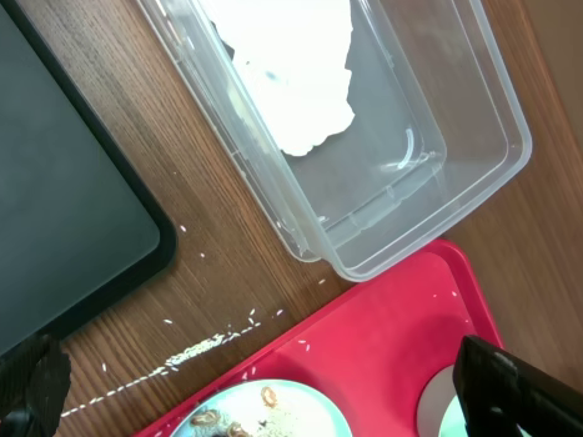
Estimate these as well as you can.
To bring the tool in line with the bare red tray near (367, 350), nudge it right.
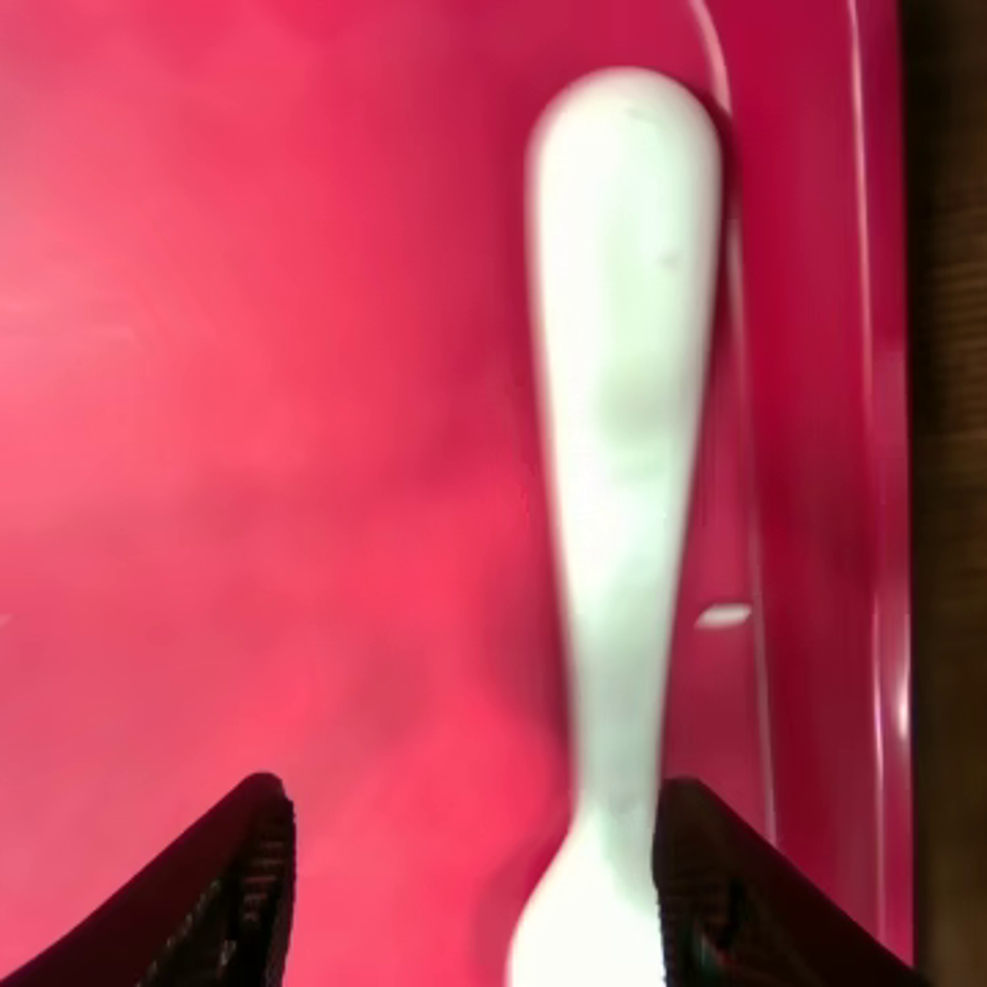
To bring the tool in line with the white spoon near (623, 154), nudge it right.
